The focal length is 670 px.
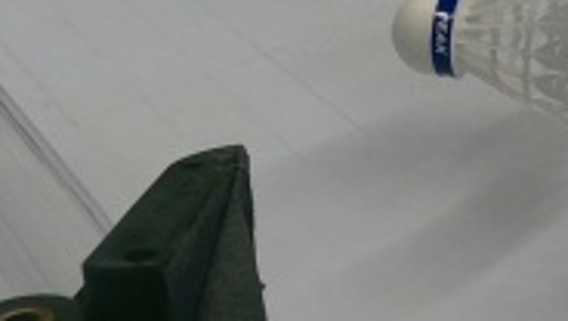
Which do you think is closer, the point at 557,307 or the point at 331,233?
the point at 557,307

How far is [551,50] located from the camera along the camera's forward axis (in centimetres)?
18.9

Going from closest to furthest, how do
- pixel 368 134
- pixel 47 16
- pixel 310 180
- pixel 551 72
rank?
pixel 551 72
pixel 310 180
pixel 368 134
pixel 47 16

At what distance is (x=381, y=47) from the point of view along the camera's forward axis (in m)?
0.330

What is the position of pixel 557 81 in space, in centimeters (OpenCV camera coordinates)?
(8.0, -2.4, 19.0)

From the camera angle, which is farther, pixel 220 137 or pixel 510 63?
pixel 220 137

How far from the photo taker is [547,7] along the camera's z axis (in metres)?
0.191

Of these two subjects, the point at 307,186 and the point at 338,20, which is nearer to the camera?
the point at 307,186

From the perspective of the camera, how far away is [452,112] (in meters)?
0.292

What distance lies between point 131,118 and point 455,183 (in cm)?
13.1

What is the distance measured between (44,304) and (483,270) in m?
0.175

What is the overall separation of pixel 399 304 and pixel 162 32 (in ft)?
0.602

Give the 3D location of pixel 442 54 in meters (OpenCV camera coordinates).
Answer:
(0.049, -0.033, 0.207)

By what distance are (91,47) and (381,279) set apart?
0.176 m

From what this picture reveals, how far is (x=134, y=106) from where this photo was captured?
28.9cm

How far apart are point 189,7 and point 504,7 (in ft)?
0.627

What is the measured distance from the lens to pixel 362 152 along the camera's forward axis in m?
0.271

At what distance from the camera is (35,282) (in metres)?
0.221

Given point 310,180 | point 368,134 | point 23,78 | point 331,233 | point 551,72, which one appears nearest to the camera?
point 551,72

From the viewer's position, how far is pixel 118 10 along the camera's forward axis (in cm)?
34.5

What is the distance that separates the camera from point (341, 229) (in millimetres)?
239

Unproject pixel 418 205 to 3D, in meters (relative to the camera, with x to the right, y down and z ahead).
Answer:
(0.051, 0.017, 0.249)

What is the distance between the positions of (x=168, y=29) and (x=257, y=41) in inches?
1.64
